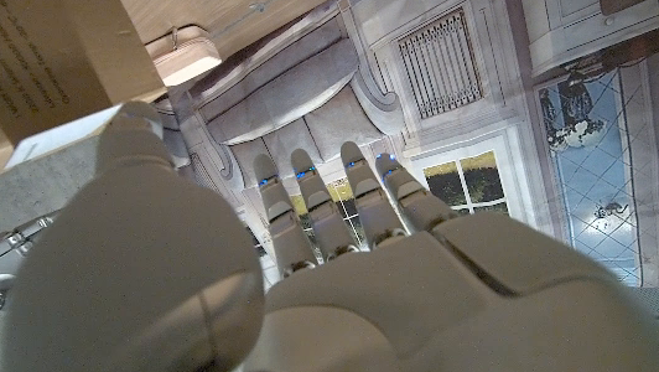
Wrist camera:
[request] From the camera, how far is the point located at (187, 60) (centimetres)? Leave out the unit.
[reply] 38.8
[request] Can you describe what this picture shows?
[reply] A grey robot hand with its fingers extended reaches over a surface printed with a tilted scene of architecture, with a cardboard box at the upper left.
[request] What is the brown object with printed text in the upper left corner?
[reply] It looks like a cardboard box.
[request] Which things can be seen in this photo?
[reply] A robot hand, a cardboard box, a small pale pinkish case-like object, and a large printed picture of a building's facade or room are in view.
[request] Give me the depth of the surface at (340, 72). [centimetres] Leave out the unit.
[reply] 72.9
